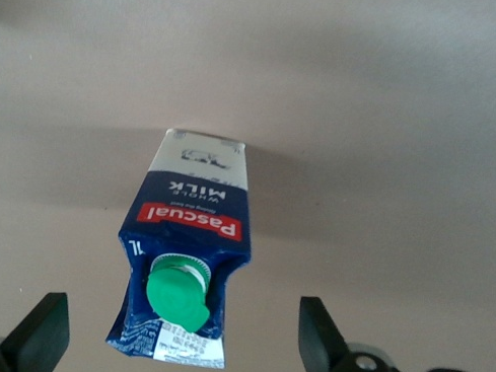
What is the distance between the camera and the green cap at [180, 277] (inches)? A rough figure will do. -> around 7 in
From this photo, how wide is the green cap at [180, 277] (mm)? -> around 29 mm
